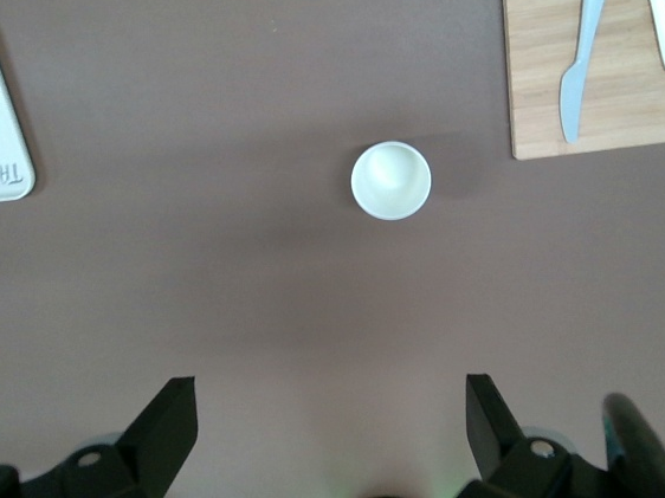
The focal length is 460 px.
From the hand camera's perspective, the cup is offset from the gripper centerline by 6.3 cm up.
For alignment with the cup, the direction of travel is right.
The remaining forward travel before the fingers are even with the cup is 31.4 cm.
